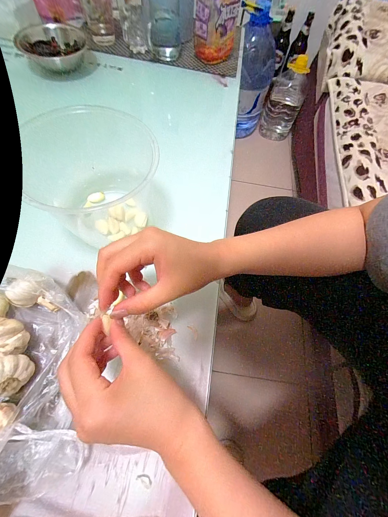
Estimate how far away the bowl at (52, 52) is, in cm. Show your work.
Edges: (15, 46), (88, 46)
Actual size ≈ 17.3 cm
Size in pixels = 88 − 15 = 73 px
Focal length ≈ 220 px
Depth = focal length × actual size / size in pixels = 220 × 17.3 / 73 = 52.1 cm
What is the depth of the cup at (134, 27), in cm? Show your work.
Edges: (131, 0), (136, 54)
Actual size ≈ 13.5 cm
Size in pixels = √((136 − 131)² + (54 − 0)²) = 54 px
Depth = focal length × actual size / size in pixels = 220 × 13.5 / 54 = 55.0 cm
